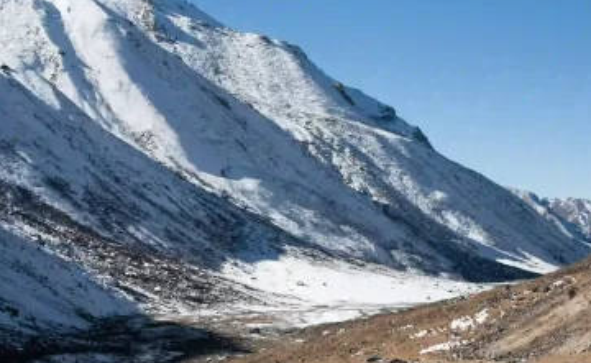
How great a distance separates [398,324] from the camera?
55.3m

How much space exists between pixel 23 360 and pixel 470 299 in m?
32.4

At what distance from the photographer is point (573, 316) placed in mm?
42633

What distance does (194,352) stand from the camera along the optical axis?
70.5 m

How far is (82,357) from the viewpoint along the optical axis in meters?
62.4

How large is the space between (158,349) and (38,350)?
11.3 meters

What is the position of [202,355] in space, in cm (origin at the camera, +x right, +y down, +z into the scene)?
(-782, 1469, 6888)

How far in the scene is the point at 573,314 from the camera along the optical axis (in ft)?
141

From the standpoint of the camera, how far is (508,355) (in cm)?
3953

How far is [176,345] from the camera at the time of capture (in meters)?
73.6

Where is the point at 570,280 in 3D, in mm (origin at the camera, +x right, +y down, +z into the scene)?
(16992, 6103, 50741)

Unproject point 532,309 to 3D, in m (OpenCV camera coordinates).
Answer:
(13.75, 7.44, 47.49)

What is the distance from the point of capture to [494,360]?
3526 centimetres

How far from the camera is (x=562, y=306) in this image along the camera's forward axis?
148 feet

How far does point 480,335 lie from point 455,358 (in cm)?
679

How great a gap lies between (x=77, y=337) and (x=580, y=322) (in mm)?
48450
